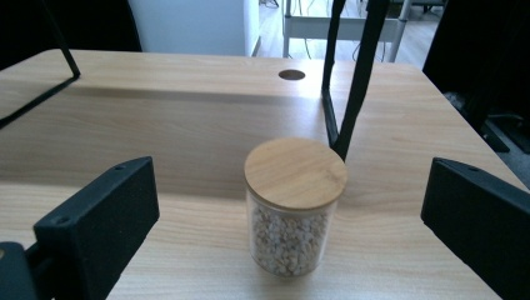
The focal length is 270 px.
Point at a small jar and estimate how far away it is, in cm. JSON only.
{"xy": [294, 209], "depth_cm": 13.9}
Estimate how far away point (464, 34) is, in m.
1.20
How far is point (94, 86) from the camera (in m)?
0.41
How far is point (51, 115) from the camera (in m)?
0.35
